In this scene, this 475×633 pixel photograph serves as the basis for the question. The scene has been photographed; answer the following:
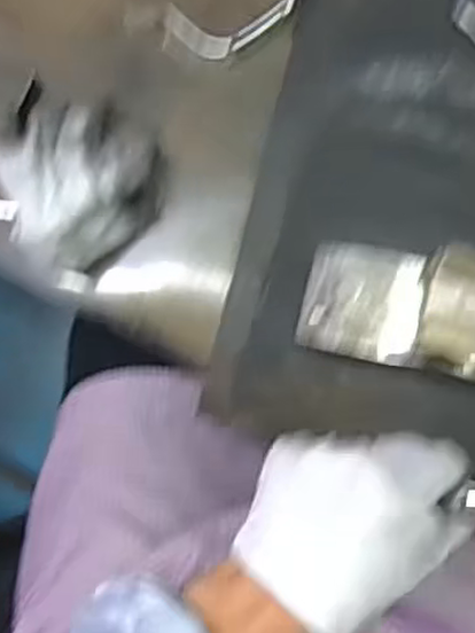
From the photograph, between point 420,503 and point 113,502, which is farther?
point 113,502

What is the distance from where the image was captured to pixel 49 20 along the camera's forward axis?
0.510m

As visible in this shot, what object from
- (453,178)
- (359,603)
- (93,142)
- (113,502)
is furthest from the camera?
(113,502)

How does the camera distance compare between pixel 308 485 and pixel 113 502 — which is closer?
pixel 308 485

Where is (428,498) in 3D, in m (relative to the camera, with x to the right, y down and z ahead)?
(0.082, 0.078, 0.343)

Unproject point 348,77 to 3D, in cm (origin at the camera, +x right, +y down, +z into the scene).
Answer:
(6.6, -14.2, 48.9)

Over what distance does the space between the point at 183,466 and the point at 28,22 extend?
31.7 cm

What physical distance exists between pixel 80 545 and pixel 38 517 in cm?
5.5

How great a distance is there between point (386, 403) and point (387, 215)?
111mm

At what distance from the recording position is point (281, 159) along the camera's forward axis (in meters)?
0.484

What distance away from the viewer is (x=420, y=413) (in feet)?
1.541

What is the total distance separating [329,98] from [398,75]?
0.043 metres

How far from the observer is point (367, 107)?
0.487 meters

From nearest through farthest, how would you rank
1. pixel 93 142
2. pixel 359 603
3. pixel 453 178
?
pixel 359 603 → pixel 93 142 → pixel 453 178

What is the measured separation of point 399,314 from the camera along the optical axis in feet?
1.353

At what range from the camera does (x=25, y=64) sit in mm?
502

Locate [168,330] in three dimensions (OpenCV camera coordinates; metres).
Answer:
(-0.042, 0.009, 0.484)

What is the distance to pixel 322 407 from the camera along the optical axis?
18.28 inches

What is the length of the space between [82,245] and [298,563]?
0.213 m

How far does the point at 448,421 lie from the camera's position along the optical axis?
46.8 cm

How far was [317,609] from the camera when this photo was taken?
1.084 ft

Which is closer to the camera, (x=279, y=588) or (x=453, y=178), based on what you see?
(x=279, y=588)

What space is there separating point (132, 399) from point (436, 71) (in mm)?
310
